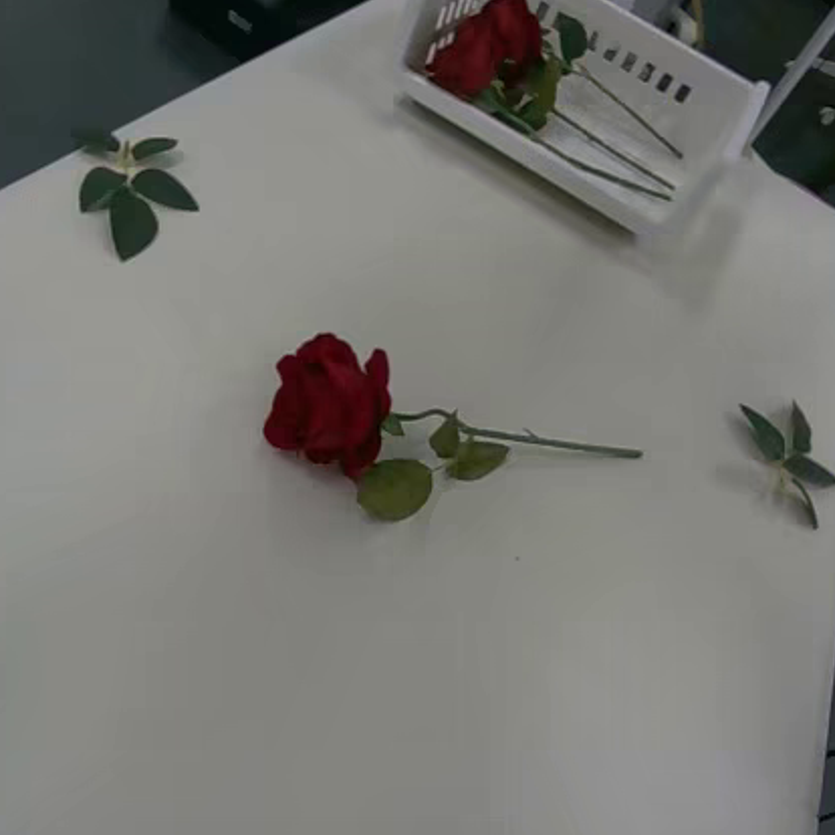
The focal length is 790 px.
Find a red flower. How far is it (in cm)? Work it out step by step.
Location: (483, 45)
Edges: (452, 91), (530, 12)
Apparent size = √((530 − 452)² + (91 − 12)²) = 111 px
Physical size ≈ 11.6 cm
Distance from the camera = focal length × physical size / apparent size = 790 × 11.6 / 111 = 82.6 cm
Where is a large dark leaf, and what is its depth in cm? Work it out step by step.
Location: (134, 224)
Edges: (112, 225), (156, 218)
Apparent size = √((156 − 112)² + (225 − 218)²) = 45 px
Physical size ≈ 3.6 cm
Distance from the camera = focal length × physical size / apparent size = 790 × 3.6 / 45 = 63.2 cm
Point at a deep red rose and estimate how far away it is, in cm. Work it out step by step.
Location: (321, 400)
Edges: (312, 461), (347, 345)
Apparent size = √((347 − 312)² + (461 − 345)²) = 121 px
Physical size ≈ 8.0 cm
Distance from the camera = focal length × physical size / apparent size = 790 × 8.0 / 121 = 52.2 cm
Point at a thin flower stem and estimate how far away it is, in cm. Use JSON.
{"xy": [406, 418], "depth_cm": 55.5}
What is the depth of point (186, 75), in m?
2.20
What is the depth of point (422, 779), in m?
0.44
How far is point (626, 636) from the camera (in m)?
0.54
